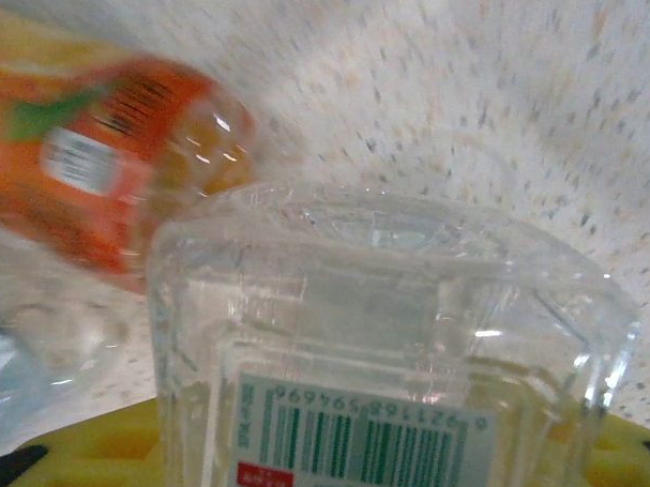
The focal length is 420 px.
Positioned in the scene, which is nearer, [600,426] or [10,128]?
[600,426]

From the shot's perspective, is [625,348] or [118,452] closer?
[118,452]

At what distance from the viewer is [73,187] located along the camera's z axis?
0.301 feet

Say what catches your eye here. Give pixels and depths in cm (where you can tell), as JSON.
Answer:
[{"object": "clear square bottle", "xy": [383, 348]}, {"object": "orange-labelled bottle", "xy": [106, 165], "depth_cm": 8.9}]

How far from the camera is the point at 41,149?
0.303ft

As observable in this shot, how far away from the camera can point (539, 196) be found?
0.439 feet

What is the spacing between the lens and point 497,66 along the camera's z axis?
0.430 feet

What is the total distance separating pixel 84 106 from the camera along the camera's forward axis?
0.09 m

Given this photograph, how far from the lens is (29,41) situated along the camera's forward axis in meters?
0.10

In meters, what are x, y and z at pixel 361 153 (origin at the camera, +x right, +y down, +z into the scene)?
(0.012, -0.030, 0.142)

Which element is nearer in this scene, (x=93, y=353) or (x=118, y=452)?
(x=118, y=452)

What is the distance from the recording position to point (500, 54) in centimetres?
13.0

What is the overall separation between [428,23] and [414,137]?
0.119 ft

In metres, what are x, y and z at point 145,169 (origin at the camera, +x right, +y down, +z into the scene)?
(-0.038, -0.016, 0.089)

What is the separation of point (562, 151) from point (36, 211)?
0.489 feet

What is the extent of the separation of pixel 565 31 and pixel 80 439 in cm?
15.9

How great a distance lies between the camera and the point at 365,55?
0.14 meters

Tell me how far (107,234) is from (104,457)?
1.96 inches
